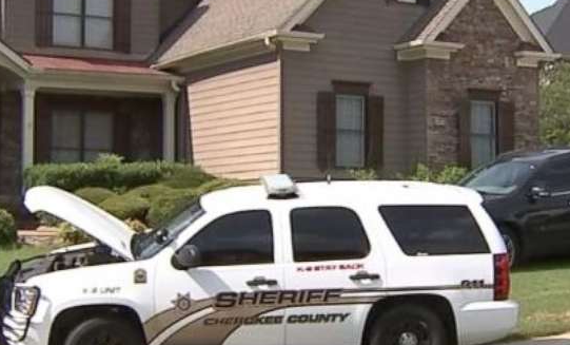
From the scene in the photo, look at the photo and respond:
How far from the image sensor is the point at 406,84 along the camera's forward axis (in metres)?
27.0

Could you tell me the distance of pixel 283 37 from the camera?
24618 millimetres

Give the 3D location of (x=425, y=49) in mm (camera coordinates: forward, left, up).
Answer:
(26042, -3247, 2857)

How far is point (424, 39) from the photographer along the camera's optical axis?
2606 cm

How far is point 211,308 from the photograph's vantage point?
34.3ft

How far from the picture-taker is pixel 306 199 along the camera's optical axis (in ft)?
36.1

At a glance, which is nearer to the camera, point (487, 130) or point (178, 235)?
point (178, 235)

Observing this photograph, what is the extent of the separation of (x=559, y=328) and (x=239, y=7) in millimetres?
16448

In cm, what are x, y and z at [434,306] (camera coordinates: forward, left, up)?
(1102, -146, -131)

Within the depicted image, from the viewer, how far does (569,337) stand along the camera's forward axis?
42.3 feet

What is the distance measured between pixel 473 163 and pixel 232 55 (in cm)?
635

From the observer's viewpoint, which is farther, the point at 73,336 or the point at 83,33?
the point at 83,33

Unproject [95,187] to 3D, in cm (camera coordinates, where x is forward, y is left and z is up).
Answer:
(2497, 421, -33)

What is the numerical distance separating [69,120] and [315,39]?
728cm

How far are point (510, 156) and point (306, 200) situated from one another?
25.8 feet

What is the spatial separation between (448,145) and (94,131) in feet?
29.7

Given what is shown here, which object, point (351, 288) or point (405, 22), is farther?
point (405, 22)

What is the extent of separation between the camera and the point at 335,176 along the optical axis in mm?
25690

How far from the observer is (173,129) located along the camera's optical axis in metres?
28.7

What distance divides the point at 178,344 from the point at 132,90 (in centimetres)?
1807

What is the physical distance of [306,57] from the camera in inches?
1001
